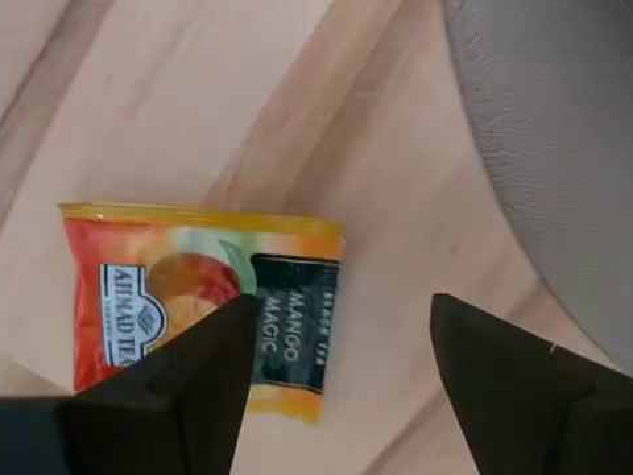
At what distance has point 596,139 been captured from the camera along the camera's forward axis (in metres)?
0.115

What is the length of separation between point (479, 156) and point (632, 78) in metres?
0.042

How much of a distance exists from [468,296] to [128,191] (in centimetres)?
10.2

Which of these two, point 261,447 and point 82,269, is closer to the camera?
point 82,269

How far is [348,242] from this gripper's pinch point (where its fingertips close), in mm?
22

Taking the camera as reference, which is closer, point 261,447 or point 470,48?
point 470,48

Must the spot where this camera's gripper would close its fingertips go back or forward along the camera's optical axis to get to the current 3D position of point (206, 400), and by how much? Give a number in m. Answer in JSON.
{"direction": "back", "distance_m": 0.040}

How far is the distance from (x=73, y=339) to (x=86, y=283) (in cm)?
2.2

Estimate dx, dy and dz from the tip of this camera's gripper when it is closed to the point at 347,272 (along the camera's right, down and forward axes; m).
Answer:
(0.001, -0.010, 0.014)

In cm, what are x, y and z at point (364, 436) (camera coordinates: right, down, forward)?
(1.6, 6.5, 13.9)

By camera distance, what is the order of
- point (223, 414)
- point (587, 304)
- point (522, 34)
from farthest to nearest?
1. point (587, 304)
2. point (522, 34)
3. point (223, 414)

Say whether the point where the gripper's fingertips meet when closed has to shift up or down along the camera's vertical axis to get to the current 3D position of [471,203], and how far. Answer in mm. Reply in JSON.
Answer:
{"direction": "up", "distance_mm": 29}

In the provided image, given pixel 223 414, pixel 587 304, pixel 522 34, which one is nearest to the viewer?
pixel 223 414

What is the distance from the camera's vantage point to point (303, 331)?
0.399ft

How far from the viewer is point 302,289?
0.118 metres

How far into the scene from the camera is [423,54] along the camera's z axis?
0.109m

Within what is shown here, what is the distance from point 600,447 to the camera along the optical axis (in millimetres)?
53

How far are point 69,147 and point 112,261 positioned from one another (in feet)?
0.107

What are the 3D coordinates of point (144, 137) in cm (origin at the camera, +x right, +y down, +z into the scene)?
(-4.6, -2.6, 11.2)

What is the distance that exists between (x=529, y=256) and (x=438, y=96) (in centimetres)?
5.2

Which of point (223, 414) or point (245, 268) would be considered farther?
point (245, 268)

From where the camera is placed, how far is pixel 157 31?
105 mm

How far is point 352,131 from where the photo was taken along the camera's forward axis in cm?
11.4

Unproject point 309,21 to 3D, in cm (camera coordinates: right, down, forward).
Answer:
(-0.2, -5.4, 10.6)

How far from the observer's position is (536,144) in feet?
0.377

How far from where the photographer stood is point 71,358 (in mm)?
128
